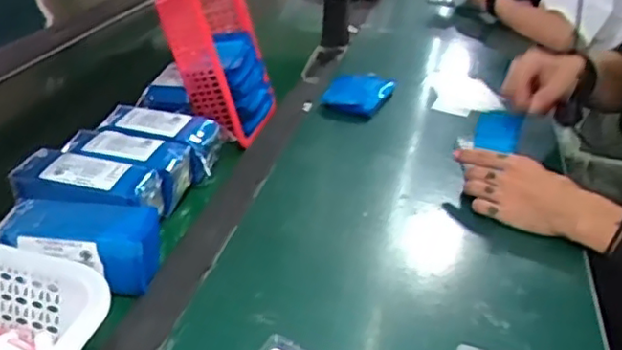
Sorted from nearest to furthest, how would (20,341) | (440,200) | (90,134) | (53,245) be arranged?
(20,341)
(53,245)
(90,134)
(440,200)

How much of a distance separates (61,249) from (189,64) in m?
0.32

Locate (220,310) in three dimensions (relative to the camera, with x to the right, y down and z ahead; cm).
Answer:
(-7.7, 11.6, 54.8)

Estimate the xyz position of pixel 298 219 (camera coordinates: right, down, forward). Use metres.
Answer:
(-0.014, 0.047, 0.683)

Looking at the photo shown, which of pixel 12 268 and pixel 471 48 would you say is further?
pixel 471 48

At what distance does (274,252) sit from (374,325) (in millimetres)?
132

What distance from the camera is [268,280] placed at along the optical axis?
0.58 m

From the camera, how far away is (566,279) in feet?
2.03

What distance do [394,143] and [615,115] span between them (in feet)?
1.29

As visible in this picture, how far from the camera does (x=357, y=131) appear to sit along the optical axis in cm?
88.0

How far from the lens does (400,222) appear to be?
69.9cm

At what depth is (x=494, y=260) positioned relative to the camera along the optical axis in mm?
635

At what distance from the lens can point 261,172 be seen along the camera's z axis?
78.0 centimetres

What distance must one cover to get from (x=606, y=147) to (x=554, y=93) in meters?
0.40

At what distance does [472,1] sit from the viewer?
5.427 ft

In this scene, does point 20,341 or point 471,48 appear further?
point 471,48

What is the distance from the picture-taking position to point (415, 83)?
3.551ft

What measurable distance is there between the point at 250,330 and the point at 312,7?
1.31 metres

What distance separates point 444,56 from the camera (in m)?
1.44

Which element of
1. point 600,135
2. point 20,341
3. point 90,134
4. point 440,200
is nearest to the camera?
point 20,341

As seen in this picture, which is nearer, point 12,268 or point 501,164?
point 12,268

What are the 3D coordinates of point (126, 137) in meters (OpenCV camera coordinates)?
(-0.198, -0.041, 0.690)

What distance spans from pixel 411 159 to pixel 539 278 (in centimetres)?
26.6
